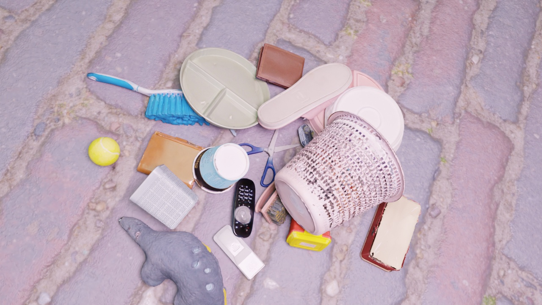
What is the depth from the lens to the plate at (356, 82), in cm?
100.4
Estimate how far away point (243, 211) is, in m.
0.874
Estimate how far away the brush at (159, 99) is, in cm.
92.6
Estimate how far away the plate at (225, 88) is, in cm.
93.4
